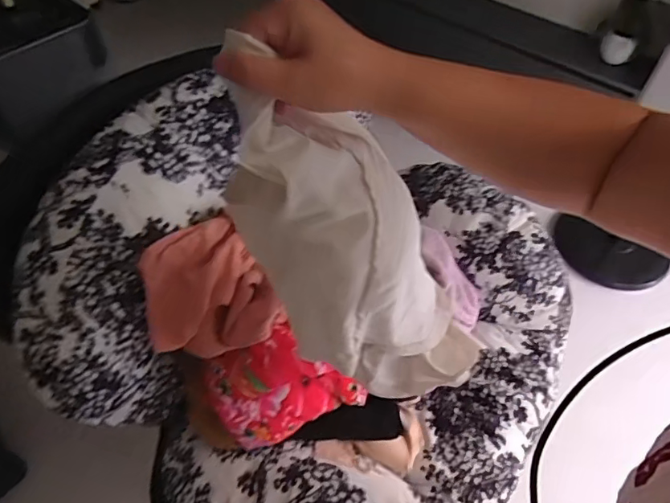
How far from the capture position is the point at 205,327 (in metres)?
0.779

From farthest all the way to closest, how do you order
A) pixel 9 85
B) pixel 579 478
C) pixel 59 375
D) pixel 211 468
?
pixel 9 85 > pixel 579 478 > pixel 211 468 > pixel 59 375

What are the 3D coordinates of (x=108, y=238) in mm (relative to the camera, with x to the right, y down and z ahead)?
(-344, -20, 766)

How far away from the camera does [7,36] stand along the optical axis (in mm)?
2053

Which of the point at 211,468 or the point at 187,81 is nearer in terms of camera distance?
the point at 211,468

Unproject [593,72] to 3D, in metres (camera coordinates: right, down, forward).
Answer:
(1.068, -0.739, 2.083)

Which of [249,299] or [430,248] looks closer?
[249,299]

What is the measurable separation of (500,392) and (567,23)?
173.1cm

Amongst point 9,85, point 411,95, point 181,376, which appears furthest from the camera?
point 9,85

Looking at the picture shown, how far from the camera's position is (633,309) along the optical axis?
168.8cm

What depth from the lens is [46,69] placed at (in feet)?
7.009

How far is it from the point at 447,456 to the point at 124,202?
713mm

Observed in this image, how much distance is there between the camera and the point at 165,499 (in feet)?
2.644

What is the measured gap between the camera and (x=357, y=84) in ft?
1.119

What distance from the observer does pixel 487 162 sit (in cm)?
39.3

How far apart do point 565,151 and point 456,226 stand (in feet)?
2.340

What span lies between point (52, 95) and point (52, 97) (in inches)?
0.40

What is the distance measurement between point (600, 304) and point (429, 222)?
0.998 m

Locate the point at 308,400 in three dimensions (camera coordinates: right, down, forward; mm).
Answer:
(-42, 241, 813)

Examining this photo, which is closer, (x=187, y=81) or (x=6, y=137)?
(x=187, y=81)

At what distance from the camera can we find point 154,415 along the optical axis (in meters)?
0.903

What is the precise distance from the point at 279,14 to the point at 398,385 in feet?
1.631

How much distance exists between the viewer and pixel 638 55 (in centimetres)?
204.0
